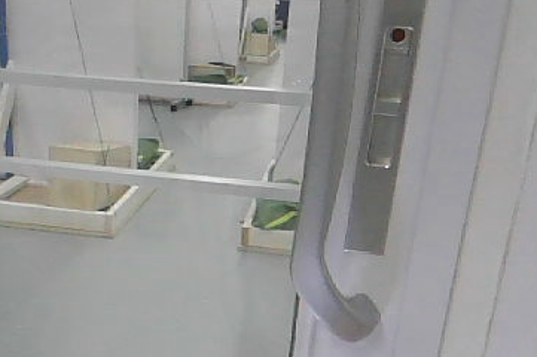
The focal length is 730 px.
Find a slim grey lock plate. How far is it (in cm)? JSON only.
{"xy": [369, 179], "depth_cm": 49.8}
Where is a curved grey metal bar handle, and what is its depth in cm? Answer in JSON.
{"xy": [351, 317], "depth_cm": 50.1}
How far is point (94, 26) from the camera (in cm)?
50.9
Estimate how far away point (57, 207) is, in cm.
56.1
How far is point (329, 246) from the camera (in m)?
0.515
